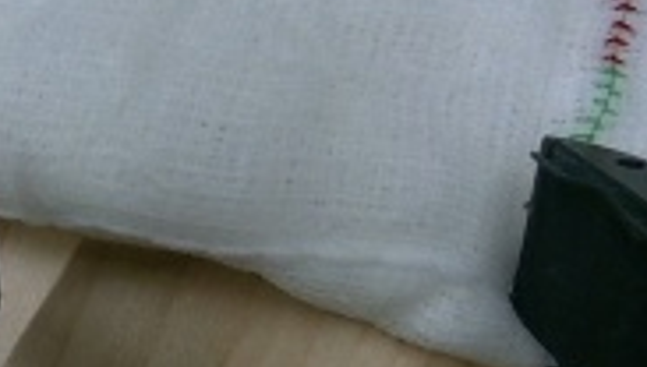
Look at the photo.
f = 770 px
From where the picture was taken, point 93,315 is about 0.105 meters away.
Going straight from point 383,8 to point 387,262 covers 0.035 meters.
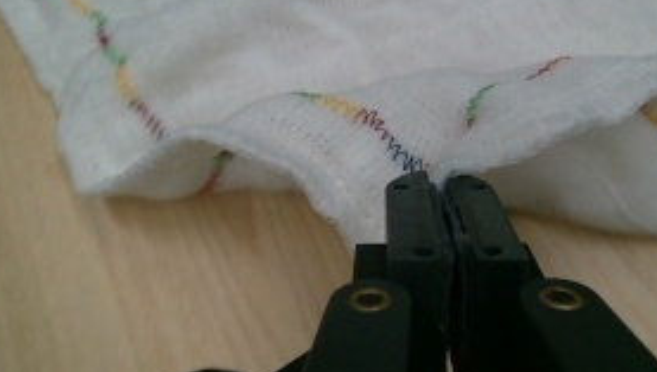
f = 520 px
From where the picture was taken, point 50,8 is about 0.200 meters away.
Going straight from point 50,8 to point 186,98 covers 0.070 meters.
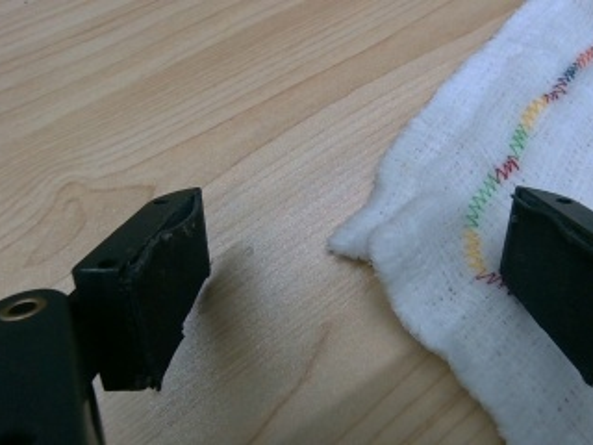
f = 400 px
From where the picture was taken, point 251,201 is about 0.116 meters away.
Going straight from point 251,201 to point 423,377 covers 0.065 meters.
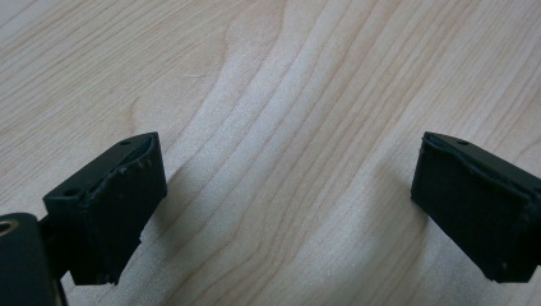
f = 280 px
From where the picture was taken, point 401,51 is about 0.123 meters away.
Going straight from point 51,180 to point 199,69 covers 0.069 meters.
